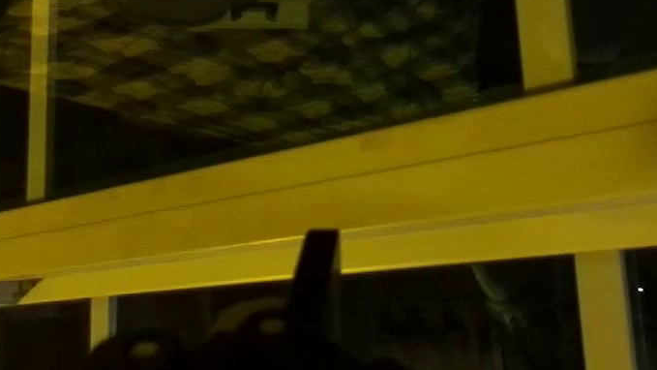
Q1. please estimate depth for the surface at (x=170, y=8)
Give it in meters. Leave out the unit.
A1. 0.336

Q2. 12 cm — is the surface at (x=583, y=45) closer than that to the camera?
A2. No

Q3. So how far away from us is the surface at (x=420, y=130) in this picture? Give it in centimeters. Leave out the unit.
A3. 21.8

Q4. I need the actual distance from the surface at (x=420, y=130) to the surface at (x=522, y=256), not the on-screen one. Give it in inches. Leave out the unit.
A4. 2.3

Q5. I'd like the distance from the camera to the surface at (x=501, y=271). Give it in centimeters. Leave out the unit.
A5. 25.1

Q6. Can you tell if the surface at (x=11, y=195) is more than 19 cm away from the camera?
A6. Yes

